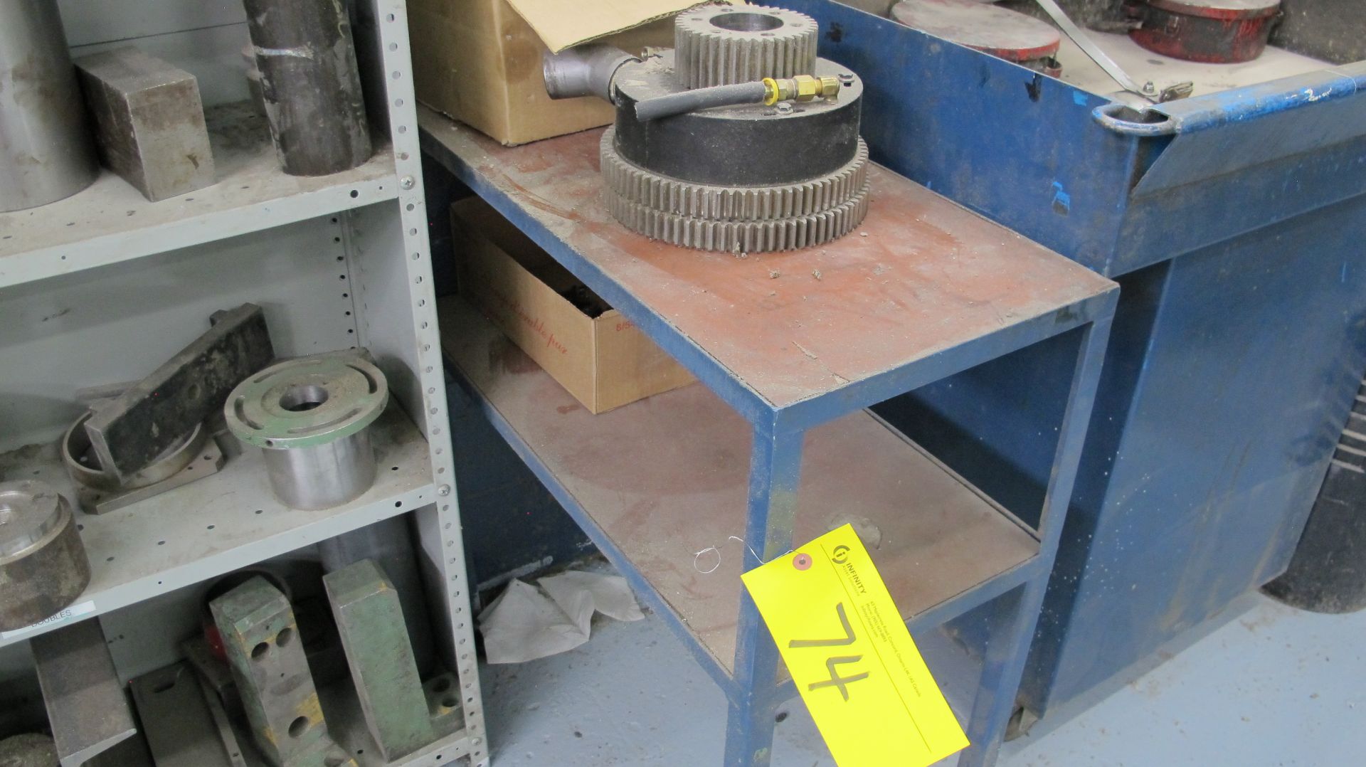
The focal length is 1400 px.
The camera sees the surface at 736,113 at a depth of 1.27 m.
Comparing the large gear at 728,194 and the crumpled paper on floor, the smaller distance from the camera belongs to the large gear.
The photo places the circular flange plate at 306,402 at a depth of 1.57 m.
